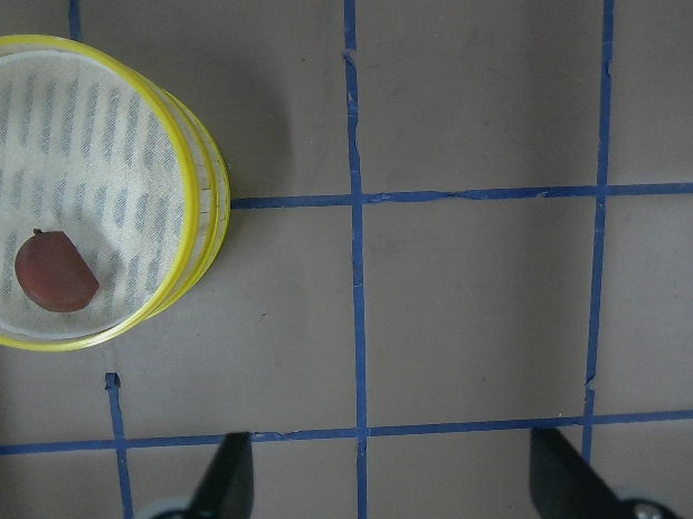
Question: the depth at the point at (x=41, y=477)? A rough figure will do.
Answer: 20 inches.

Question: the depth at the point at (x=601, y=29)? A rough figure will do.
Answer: 18 inches.

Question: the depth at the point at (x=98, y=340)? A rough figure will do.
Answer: 14 inches.

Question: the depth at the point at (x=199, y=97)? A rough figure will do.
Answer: 18 inches.

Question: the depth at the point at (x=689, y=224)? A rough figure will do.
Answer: 20 inches.

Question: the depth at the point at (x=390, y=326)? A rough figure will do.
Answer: 20 inches.

